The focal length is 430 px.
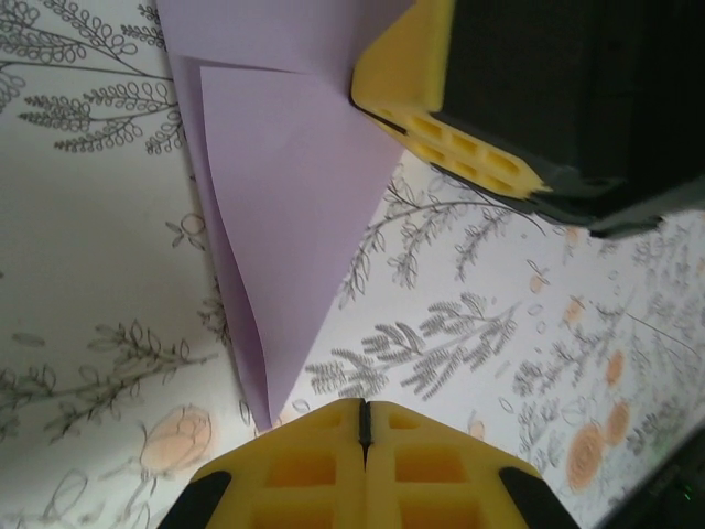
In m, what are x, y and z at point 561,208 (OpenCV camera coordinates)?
(0.060, -0.016, 0.124)

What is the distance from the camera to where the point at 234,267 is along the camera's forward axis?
119 mm

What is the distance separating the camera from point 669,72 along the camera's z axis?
0.309 feet

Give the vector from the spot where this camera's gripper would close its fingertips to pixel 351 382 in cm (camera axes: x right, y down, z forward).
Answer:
(-0.3, 0.6, 5.2)

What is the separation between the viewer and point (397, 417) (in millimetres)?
82

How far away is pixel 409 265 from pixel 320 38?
0.261 ft

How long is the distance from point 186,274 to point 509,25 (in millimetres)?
100

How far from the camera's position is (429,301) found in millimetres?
163

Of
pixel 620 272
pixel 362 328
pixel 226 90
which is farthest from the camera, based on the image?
pixel 620 272

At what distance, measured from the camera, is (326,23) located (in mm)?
129

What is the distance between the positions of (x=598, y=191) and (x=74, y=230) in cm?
12.5

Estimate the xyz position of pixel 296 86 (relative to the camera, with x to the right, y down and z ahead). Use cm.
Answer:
(-1.7, -5.2, 12.5)

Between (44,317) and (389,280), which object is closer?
(44,317)

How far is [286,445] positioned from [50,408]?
0.063 meters

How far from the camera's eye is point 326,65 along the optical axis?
13.0cm

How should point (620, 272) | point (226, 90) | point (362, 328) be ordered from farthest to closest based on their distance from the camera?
point (620, 272), point (362, 328), point (226, 90)

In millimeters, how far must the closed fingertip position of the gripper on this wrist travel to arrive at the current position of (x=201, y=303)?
54

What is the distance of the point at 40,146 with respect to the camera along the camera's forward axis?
0.302 ft

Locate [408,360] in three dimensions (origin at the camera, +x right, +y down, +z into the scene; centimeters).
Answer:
(1.9, 3.6, 16.0)

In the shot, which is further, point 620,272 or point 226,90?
point 620,272

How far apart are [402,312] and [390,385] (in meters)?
0.027

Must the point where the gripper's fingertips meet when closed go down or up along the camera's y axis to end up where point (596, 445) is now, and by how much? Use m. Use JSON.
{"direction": "down", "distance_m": 0.074}

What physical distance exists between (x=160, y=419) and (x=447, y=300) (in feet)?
0.355

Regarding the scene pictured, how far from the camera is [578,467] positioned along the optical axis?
0.244 m

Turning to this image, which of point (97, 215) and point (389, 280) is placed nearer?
point (97, 215)

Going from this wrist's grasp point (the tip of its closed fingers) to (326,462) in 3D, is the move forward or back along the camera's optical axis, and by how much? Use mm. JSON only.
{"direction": "back", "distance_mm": 22}

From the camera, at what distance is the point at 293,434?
75 mm
